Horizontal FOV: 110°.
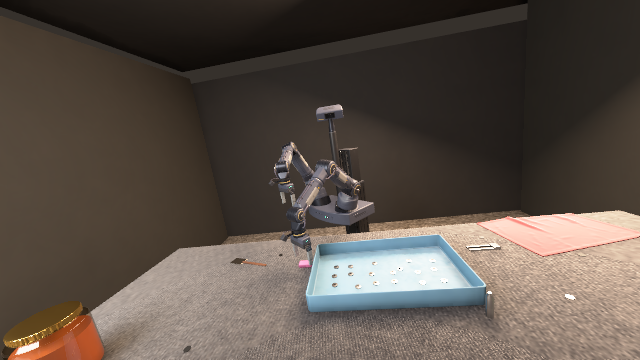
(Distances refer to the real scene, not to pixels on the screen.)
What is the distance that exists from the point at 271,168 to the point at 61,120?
2030 mm

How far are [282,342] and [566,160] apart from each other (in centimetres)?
312.9

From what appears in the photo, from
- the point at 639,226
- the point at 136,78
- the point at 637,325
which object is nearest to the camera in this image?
the point at 637,325

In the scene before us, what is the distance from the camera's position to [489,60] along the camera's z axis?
2707mm

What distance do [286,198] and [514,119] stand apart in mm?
3132

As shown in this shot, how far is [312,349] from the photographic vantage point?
2.209 ft

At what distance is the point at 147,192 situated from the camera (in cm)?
223.8

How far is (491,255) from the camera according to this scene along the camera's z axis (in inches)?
38.76

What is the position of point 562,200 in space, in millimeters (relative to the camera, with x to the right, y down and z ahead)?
(2553, 216, 2384)

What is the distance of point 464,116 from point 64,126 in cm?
389.5

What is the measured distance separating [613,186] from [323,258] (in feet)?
8.50

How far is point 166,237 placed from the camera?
7.866 ft

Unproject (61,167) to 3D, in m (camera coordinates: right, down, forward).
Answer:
(-1.816, -0.088, 1.591)

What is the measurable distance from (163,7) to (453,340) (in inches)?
106.19

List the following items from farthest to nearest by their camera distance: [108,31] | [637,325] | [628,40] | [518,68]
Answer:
[518,68] > [108,31] > [628,40] > [637,325]

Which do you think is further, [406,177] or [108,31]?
[406,177]

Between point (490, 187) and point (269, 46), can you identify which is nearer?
point (269, 46)

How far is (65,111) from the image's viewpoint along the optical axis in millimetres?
1653

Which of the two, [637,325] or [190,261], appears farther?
[190,261]

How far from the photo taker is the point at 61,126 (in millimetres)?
1619

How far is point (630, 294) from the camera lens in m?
0.70

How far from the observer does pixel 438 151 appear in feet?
9.80

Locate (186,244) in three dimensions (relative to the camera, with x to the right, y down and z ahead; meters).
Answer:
(-1.571, 0.759, 2.665)
